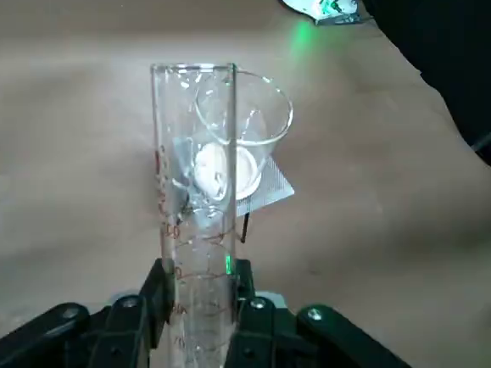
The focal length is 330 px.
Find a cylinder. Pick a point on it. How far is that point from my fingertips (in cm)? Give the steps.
Where the fingertips would meet: pixel (203, 275), depth: about 15.6 cm
Cylinder: pixel (194, 94), depth: about 11.4 cm
Ahead = object depth - fingertip depth = 11.4 - 15.6 = -4.2 cm
Right of the fingertips: about -0.1 cm
Down from the fingertips: about -7.7 cm
Total distance = sqrt(ahead^2 + right^2 + down^2) = sqrt((-4.2)^2 + (-0.1)^2 + (-7.7)^2) = 8.8 cm
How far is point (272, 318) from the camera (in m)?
0.10
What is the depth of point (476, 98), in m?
0.70
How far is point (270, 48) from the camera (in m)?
0.76
